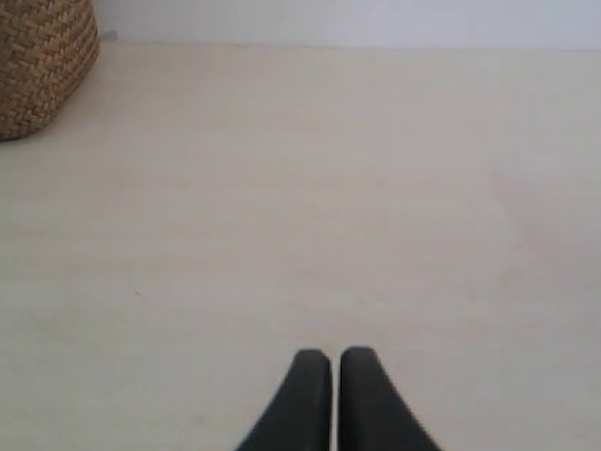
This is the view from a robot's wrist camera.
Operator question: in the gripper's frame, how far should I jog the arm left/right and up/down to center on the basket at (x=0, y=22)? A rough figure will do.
Left by 21 cm, up by 3 cm.
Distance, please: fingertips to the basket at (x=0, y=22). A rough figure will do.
~41 cm.
